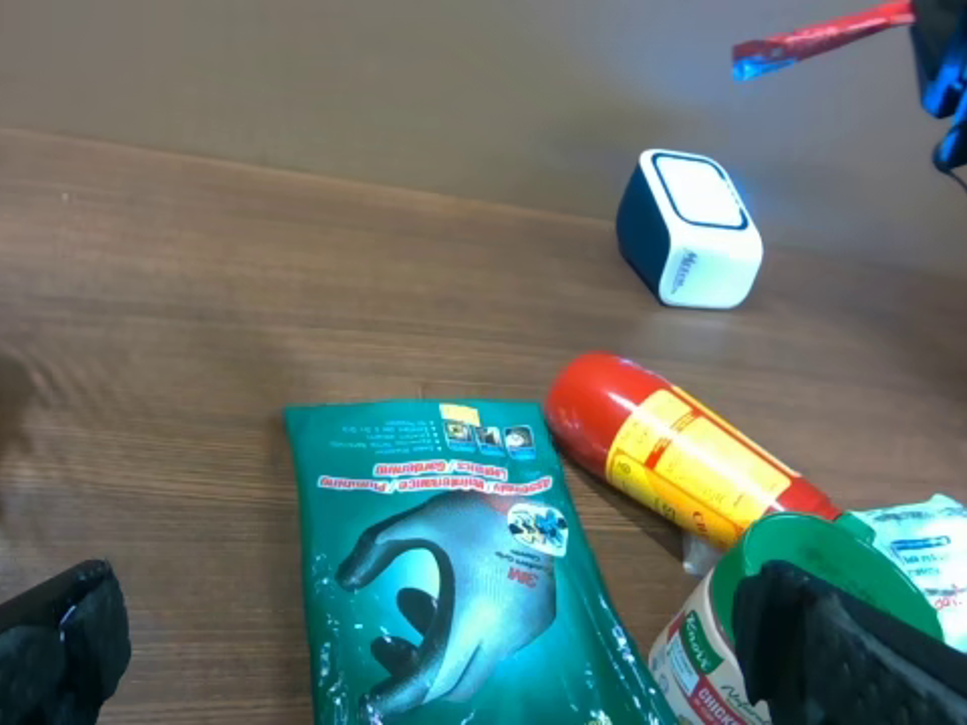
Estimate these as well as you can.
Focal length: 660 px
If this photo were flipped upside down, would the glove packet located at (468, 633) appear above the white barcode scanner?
Yes.

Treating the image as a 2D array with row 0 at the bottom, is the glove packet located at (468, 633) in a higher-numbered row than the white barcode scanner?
No.

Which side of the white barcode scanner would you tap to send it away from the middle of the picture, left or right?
Left.

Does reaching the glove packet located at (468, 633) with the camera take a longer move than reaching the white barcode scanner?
No.

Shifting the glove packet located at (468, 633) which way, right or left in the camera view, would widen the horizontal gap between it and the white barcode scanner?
Left.

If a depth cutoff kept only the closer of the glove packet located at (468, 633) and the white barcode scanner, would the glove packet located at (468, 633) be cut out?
No.

